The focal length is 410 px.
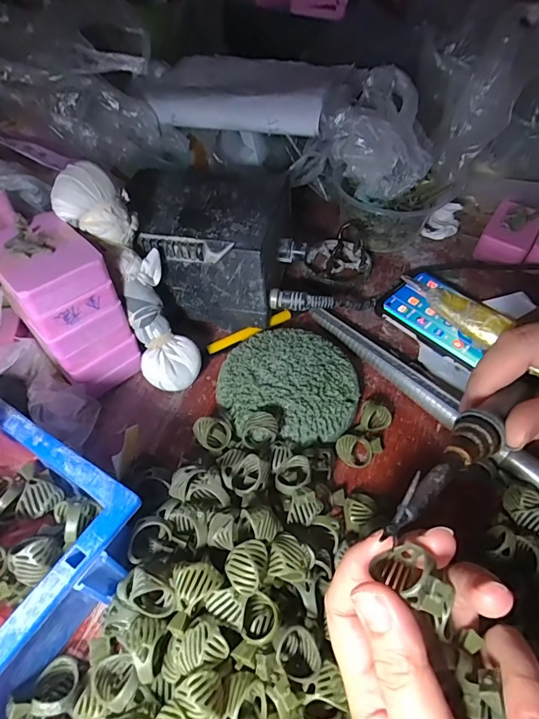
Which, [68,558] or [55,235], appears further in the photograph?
[55,235]

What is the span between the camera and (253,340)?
32.9cm

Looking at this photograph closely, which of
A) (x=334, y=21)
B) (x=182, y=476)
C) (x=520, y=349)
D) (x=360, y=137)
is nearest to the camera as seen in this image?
(x=520, y=349)

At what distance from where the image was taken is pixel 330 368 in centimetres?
31.5

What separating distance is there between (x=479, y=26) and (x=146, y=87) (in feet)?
1.15

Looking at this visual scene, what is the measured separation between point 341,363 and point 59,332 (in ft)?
0.65

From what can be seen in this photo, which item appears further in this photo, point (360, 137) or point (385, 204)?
point (385, 204)

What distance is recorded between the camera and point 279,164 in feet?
1.48

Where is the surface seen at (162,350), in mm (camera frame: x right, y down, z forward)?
(-80, -6, 307)

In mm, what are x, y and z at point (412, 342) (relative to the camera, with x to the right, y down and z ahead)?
(127, -15, 366)

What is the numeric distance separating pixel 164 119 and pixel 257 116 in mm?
105

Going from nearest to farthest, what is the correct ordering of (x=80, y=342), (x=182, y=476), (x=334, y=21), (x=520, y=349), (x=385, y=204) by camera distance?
(x=520, y=349) < (x=182, y=476) < (x=80, y=342) < (x=385, y=204) < (x=334, y=21)

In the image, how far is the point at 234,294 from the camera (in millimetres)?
325

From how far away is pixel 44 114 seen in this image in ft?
1.21

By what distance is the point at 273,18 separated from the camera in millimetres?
517

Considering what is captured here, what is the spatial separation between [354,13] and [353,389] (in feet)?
1.30

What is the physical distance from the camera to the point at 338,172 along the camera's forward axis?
16.87 inches

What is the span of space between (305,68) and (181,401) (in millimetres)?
398

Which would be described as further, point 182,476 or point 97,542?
point 182,476

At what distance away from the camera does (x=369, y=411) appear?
0.982 feet

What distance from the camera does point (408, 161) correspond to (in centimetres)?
35.8

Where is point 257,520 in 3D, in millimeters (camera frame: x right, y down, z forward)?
(-6, 83, 213)

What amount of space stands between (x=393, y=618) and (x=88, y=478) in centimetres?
14.5
